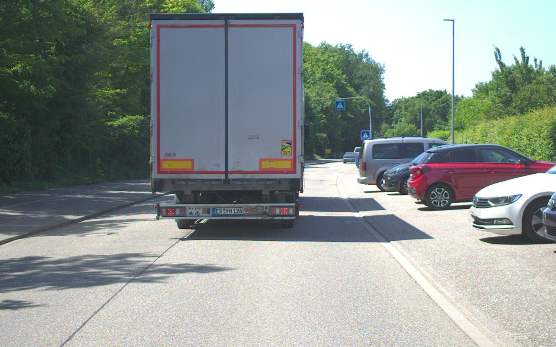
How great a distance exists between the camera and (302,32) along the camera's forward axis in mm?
17763

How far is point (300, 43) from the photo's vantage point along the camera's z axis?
17.4 metres

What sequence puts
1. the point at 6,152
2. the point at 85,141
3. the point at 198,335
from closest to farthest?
the point at 198,335 → the point at 6,152 → the point at 85,141

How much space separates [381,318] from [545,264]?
163 inches

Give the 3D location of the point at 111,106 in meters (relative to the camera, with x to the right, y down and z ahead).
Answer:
(-7.35, -2.93, 48.11)

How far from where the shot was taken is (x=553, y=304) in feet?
33.3

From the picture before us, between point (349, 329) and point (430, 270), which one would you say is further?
point (430, 270)

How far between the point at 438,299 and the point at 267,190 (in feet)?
29.0

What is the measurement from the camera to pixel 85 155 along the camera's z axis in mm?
50862

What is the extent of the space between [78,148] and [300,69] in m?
31.4

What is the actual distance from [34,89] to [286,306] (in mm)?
30979

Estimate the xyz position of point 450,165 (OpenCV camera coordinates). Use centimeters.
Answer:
(401, -19, 2541)

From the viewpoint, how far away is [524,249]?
1482 centimetres

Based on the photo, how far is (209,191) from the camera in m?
20.9

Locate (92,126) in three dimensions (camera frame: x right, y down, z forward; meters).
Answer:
(-8.09, -2.02, 47.61)

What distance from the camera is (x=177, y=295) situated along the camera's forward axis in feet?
35.9

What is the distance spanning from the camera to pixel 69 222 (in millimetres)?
23619

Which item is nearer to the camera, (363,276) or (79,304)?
(79,304)

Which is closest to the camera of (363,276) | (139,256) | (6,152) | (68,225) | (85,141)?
(363,276)

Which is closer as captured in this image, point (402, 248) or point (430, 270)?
point (430, 270)

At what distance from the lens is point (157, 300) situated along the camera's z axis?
1074 centimetres

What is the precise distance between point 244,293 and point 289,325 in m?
1.80

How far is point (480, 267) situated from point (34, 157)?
3076 centimetres
